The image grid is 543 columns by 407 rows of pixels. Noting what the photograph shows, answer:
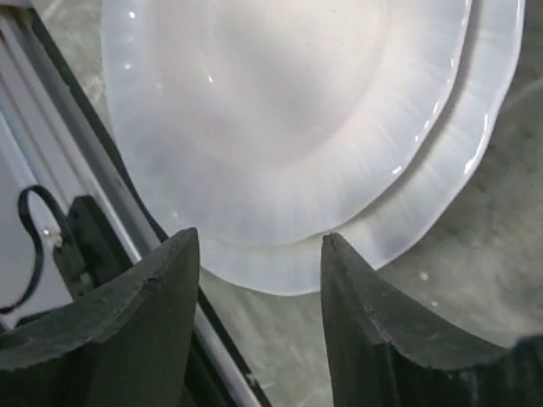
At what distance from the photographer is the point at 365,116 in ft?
0.580

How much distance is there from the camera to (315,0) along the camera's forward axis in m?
0.210

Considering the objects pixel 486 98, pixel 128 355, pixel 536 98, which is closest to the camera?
pixel 128 355

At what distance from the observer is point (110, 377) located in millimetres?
77

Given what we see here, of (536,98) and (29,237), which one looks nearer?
(536,98)

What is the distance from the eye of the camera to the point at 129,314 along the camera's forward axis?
8.9 cm

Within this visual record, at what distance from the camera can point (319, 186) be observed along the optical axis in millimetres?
190

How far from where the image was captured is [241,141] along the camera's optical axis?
0.231 m

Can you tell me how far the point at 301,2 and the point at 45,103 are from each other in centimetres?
27.3

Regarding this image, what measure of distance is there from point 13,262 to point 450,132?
1.433 ft

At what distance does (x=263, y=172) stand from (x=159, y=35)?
9.3 cm

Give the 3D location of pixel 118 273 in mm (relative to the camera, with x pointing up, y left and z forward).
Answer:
(-44, 98, 351)

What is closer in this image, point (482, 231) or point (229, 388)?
point (482, 231)

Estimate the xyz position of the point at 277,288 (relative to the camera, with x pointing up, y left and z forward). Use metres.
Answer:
(-0.033, -0.002, 0.213)

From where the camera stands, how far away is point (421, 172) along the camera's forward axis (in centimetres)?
16.5

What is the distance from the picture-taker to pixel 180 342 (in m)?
0.126

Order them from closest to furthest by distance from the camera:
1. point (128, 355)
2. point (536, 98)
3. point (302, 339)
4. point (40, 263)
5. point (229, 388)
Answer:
point (128, 355) → point (536, 98) → point (302, 339) → point (229, 388) → point (40, 263)

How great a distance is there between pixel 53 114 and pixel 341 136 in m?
0.295

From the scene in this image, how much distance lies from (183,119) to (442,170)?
0.421 feet

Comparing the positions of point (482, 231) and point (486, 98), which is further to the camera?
point (482, 231)

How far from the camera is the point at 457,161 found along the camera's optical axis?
0.516ft

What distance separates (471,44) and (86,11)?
0.961ft

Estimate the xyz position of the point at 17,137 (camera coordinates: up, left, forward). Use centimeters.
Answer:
(5.5, 21.2, 45.2)
